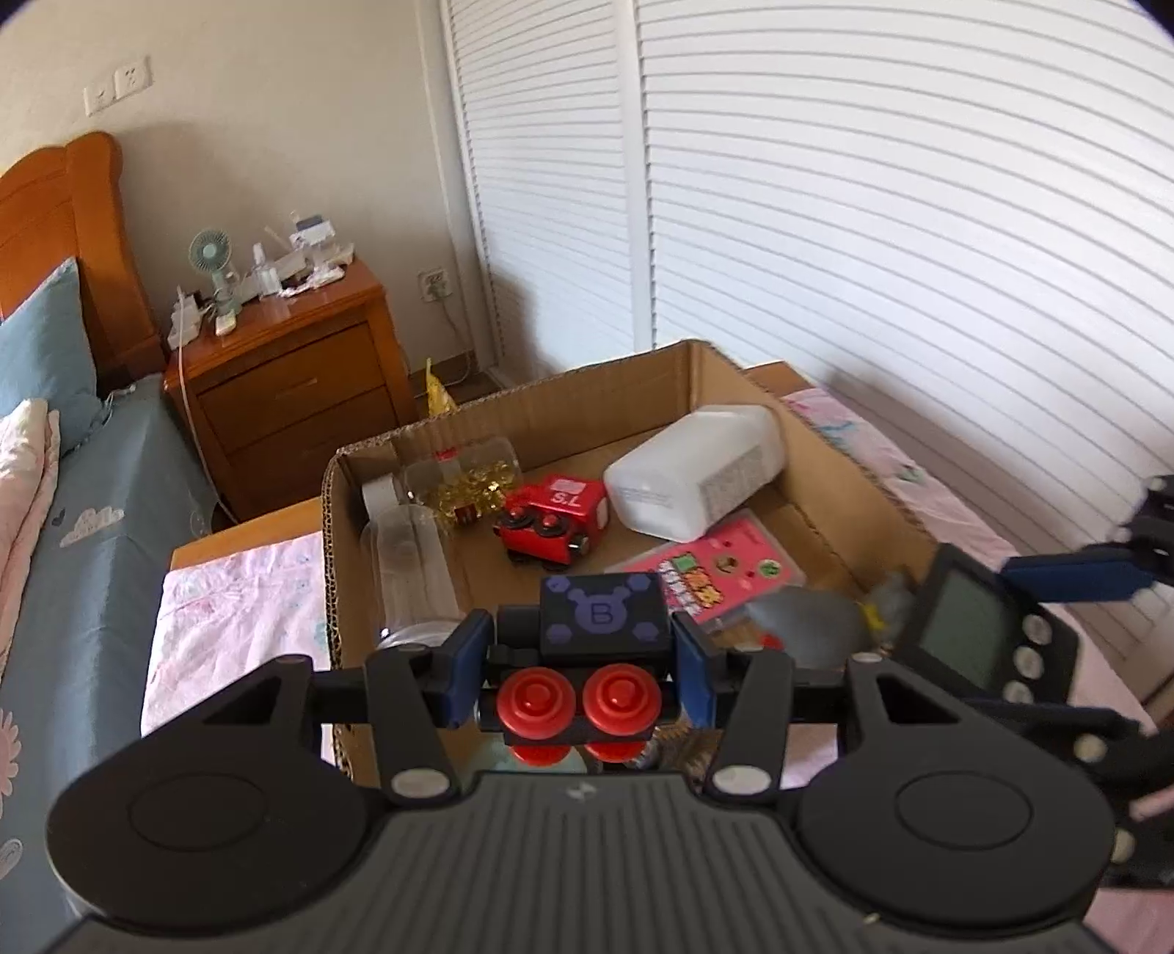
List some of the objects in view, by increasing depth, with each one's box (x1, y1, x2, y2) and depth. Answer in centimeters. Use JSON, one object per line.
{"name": "gray toy", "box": [747, 573, 914, 669], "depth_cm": 20.4}
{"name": "clear plastic bottle", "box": [360, 504, 469, 649], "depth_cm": 22.7}
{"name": "white plastic bottle", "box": [603, 405, 785, 542], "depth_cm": 26.2}
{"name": "cardboard box", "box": [323, 341, 936, 785], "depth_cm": 26.9}
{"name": "red toy train", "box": [494, 475, 610, 567], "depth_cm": 28.3}
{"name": "clear plastic bottle", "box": [403, 437, 522, 525], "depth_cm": 31.3}
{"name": "small green fan", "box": [189, 229, 240, 336], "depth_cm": 88.4}
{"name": "wooden nightstand", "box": [183, 259, 418, 520], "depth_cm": 95.7}

